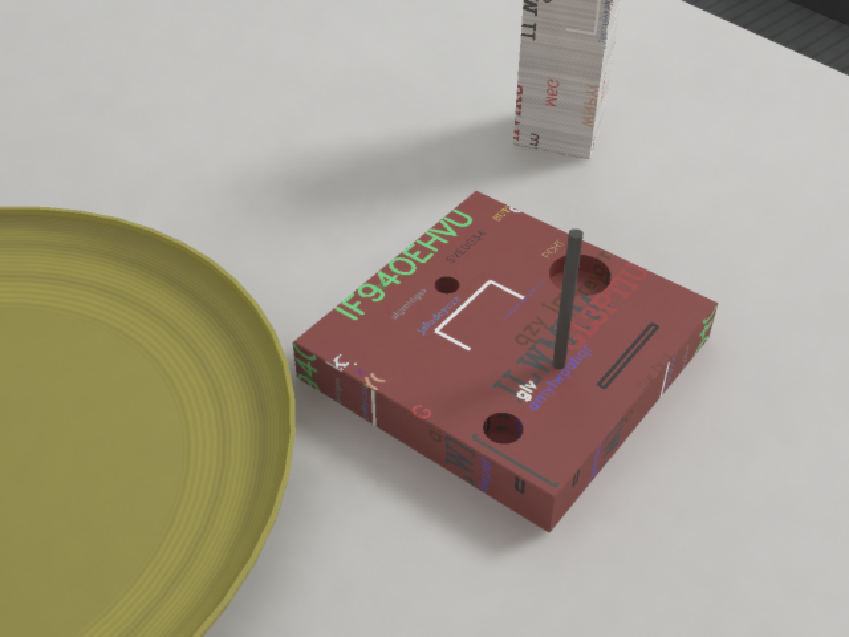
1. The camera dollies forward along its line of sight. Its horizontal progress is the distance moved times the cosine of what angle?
44°
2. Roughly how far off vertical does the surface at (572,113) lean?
0°
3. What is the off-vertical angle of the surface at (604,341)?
90°
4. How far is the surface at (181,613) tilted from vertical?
69°
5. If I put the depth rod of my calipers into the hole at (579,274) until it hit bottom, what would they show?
8 mm
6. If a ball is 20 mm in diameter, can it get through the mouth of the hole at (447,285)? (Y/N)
N
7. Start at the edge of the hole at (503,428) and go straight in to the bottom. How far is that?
10 mm
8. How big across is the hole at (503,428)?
13 mm
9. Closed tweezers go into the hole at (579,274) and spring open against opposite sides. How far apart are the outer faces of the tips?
24 mm
